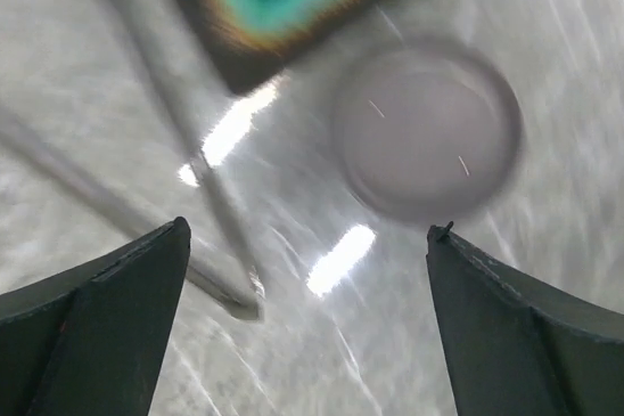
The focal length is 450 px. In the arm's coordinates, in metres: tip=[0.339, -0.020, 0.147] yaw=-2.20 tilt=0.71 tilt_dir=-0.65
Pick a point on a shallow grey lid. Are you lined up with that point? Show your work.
Shallow grey lid: pixel (426, 136)
Spot straight below the gripper: (313, 170)
Error right in the image: about 0.070 m
Error up in the image: about 0.024 m
Image right, in the arm's axes = (cos(yaw), sin(yaw)) = (cos(-2.20), sin(-2.20)) = (-0.589, -0.808)
Image up, in the arm's axes = (-sin(yaw), cos(yaw)) = (0.808, -0.589)
Move = error right * image right + error up * image up = 0.070 * (-0.589, -0.808) + 0.024 * (0.808, -0.589) = (-0.022, -0.071) m
Goal = tip + move = (0.339, -0.020) + (-0.022, -0.071) = (0.317, -0.091) m
Distance to move = sqrt((-0.022)^2 + (-0.071)^2) = 0.074 m
Lined up (within 0.02 m)? 0.074 >= 0.02, so no
